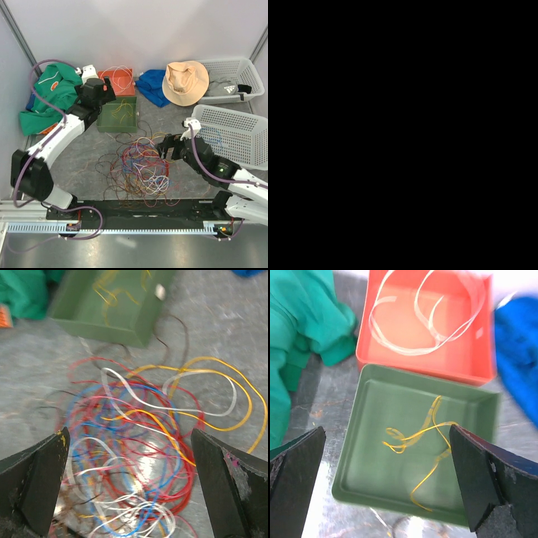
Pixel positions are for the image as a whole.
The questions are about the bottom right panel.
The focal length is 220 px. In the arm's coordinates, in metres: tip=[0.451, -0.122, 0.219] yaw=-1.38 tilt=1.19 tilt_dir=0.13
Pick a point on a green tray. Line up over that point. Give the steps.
Green tray: pixel (375, 393)
Going straight down, the gripper lands at: (369, 454)
Offset right in the image ≈ 0.006 m
Offset up in the image ≈ 0.096 m
Image right, in the arm's axes = (cos(yaw), sin(yaw)) = (cos(-1.38), sin(-1.38)) = (0.190, -0.982)
Image up, in the arm's axes = (-sin(yaw), cos(yaw)) = (0.982, 0.190)
Move = offset right * image right + offset up * image up = 0.006 * (0.190, -0.982) + 0.096 * (0.982, 0.190) = (0.095, 0.012) m
Target = tip + move = (0.451, -0.122) + (0.095, 0.012) = (0.546, -0.110) m
Length of the move = sqrt(0.095^2 + 0.012^2) = 0.096 m
Lined up already (within 0.02 m)? 0.096 >= 0.02, so no
